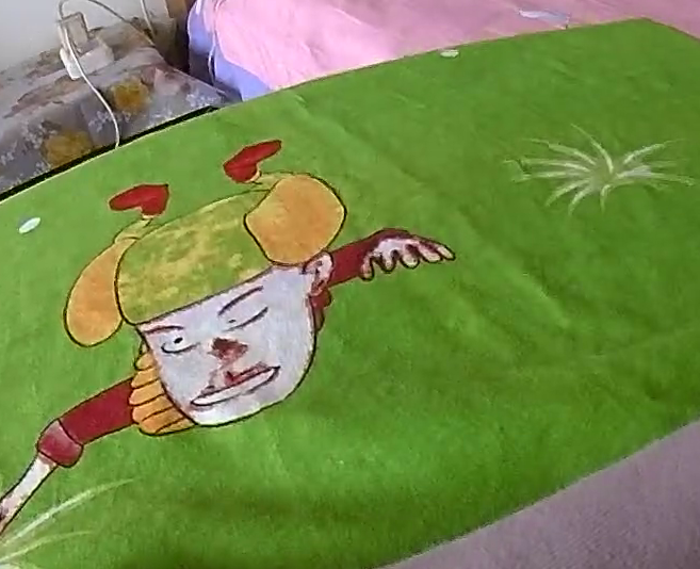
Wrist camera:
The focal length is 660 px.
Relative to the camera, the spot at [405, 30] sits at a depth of 64.8 cm.
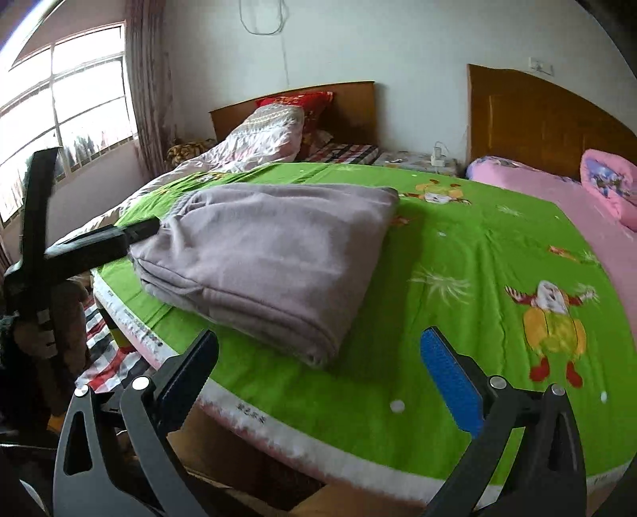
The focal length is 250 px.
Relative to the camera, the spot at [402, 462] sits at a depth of 10.4 cm.
